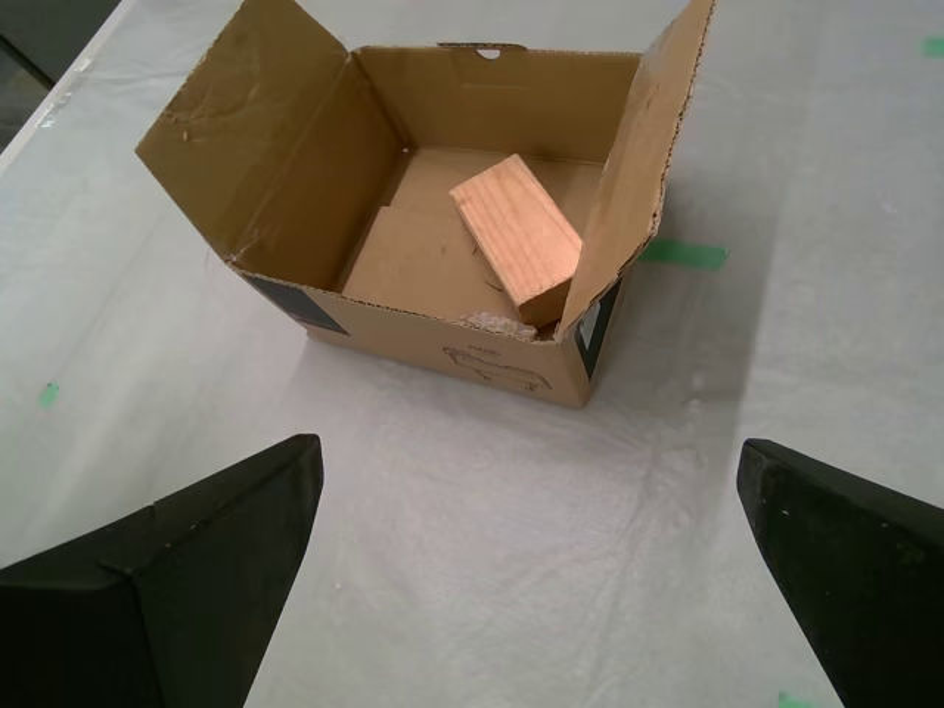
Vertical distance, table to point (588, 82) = 8.5 centimeters
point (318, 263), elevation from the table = 3.2 centimeters
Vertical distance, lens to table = 36.2 centimeters
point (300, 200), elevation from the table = 7.8 centimeters
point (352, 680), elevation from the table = 0.0 centimeters
